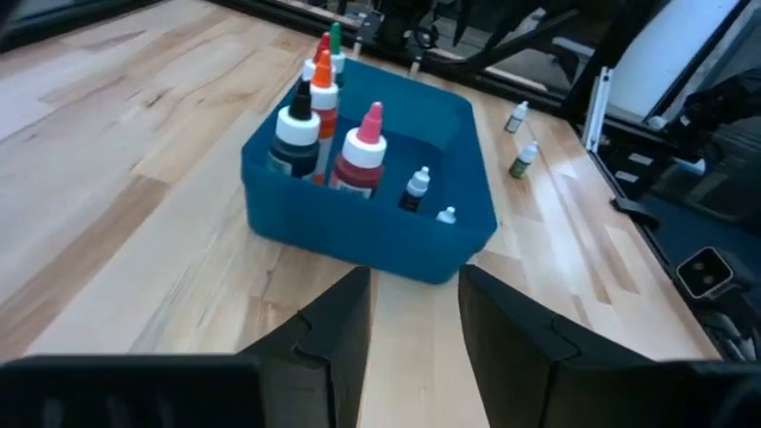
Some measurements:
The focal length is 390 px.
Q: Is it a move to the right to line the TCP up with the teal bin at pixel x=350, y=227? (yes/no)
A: No.
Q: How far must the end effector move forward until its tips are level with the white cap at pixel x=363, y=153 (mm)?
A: 152 mm in the pointing direction.
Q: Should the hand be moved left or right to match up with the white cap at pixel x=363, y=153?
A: I'd say left.
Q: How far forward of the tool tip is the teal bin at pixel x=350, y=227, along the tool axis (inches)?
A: Estimated 6.4 in.
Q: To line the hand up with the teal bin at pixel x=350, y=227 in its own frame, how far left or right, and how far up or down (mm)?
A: Shift 35 mm left and 46 mm down.
